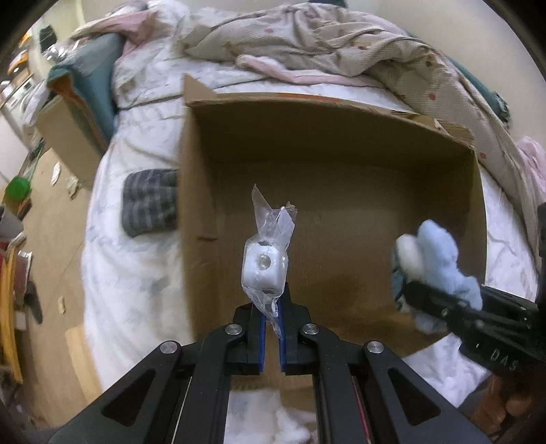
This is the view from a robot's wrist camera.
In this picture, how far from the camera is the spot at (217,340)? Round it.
0.07 m
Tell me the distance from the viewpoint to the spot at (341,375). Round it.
0.05 m
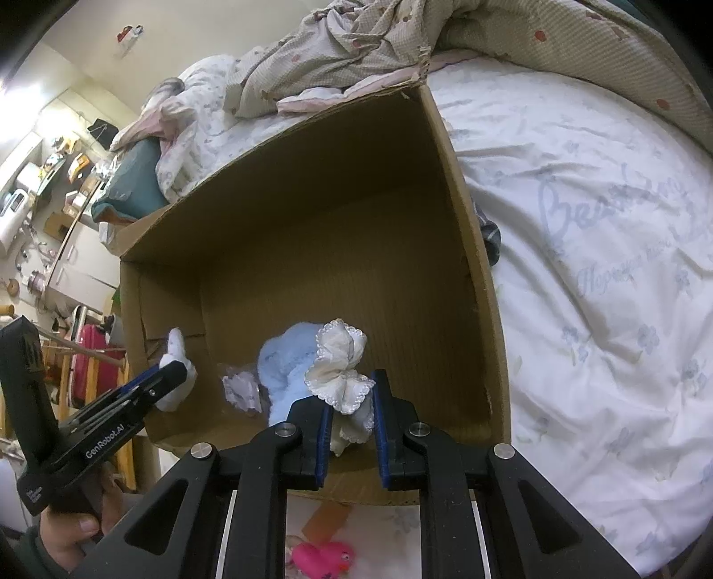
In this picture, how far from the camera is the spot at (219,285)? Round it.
0.27 m
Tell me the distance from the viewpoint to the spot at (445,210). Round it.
0.18 m
